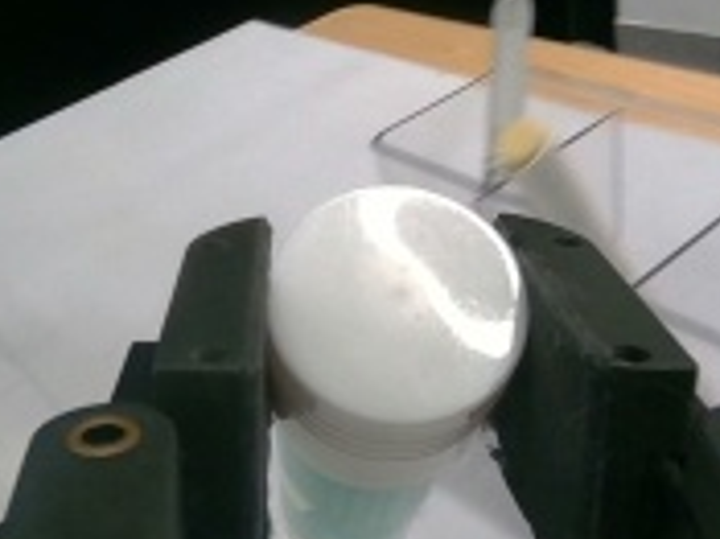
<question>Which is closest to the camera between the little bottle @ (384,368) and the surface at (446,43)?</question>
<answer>The little bottle @ (384,368)</answer>
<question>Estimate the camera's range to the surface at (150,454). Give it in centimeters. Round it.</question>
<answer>7 centimeters</answer>
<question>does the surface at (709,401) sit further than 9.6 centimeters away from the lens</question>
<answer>Yes</answer>
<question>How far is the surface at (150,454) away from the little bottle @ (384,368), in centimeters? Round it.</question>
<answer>3 centimeters</answer>
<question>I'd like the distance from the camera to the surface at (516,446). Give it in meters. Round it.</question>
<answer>0.09 meters</answer>
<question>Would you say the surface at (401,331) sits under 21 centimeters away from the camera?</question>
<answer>Yes</answer>
